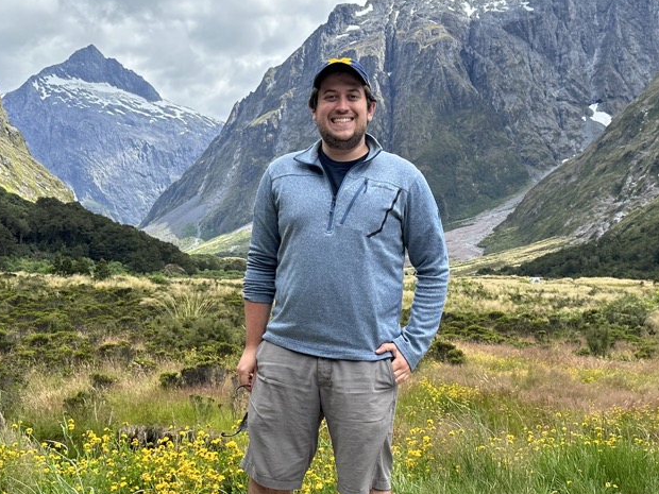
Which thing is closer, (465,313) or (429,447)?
(429,447)

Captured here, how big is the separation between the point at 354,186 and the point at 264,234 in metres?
0.56

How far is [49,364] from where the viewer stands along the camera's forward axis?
35.5 ft

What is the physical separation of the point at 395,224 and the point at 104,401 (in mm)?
5910

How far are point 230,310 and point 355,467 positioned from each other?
1779 cm

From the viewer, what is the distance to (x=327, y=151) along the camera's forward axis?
343 centimetres

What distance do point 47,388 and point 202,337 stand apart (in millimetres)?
6988

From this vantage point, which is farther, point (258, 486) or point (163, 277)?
point (163, 277)

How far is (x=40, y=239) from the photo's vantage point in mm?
63515

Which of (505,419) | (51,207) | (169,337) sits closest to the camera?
(505,419)

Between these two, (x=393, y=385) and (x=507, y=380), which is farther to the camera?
(x=507, y=380)

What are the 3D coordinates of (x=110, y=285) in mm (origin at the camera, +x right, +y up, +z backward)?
(-9798, -1703, -31284)

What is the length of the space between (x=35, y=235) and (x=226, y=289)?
40.0m

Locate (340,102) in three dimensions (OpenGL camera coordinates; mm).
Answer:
(57, 701, -3343)

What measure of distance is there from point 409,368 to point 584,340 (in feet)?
60.5

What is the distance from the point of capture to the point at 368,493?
3.29 m

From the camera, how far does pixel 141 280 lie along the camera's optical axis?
116 ft

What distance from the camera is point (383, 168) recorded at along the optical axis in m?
3.43

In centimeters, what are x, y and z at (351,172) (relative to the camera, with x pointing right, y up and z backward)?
(11, 36, -336)

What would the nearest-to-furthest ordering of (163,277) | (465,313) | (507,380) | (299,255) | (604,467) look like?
(299,255) → (604,467) → (507,380) → (465,313) → (163,277)

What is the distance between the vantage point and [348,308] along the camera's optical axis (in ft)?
10.5

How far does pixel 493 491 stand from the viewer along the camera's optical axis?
522 cm

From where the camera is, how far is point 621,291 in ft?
155
